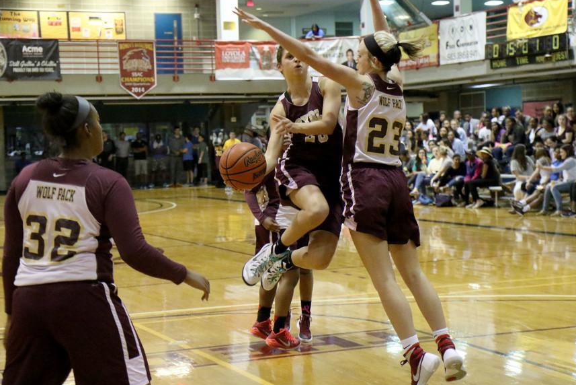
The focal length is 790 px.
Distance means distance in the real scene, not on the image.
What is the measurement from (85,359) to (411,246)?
212 centimetres

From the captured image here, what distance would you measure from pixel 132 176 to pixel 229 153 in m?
21.8

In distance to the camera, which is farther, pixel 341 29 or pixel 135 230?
pixel 341 29

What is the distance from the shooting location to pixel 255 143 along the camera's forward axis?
21.7 metres

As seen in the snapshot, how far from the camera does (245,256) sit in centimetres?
1003

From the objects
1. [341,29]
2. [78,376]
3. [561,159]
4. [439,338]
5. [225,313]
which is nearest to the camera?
[78,376]

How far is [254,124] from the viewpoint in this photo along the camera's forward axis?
28640 mm

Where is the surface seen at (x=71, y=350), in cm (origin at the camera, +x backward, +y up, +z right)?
(-281, -56, -77)

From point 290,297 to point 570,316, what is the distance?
2.31 meters

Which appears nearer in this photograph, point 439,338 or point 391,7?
point 439,338

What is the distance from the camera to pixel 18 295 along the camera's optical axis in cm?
285

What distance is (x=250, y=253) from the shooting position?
10.3 m

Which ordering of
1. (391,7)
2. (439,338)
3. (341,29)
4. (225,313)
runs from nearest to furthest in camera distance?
(439,338)
(225,313)
(391,7)
(341,29)

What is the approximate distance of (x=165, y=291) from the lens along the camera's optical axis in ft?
25.4

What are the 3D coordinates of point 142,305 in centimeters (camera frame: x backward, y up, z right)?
(-697, -100, -128)

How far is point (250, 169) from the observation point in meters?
5.03

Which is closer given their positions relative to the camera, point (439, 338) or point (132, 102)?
point (439, 338)

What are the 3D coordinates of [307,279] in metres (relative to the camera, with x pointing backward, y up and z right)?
(-5.71, -0.63, 0.14)

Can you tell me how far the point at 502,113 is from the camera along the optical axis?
782 inches

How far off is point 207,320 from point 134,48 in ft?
56.9

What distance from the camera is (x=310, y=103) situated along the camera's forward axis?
199 inches

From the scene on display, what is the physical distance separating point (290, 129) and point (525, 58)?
15886 mm

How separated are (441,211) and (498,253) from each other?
587 cm
